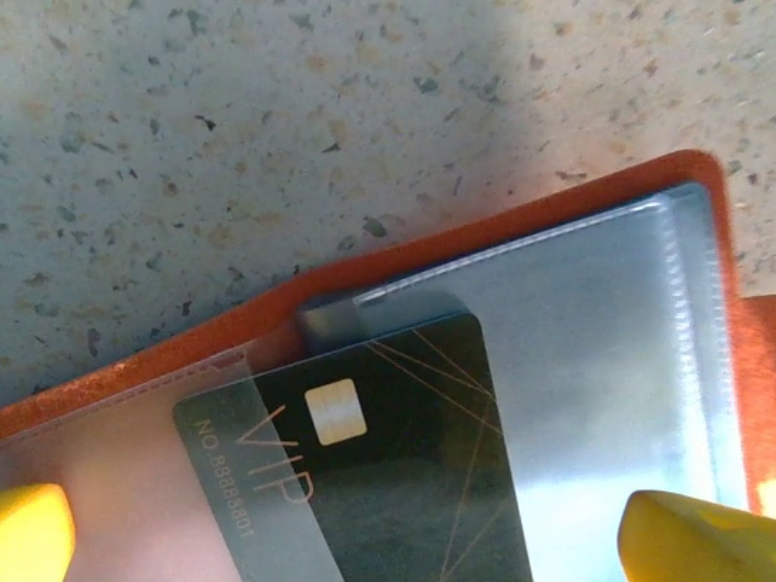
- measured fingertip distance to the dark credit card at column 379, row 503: 11 mm
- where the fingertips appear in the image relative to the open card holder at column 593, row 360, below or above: Below
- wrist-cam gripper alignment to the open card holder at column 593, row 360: Right by 45 mm / up by 21 mm
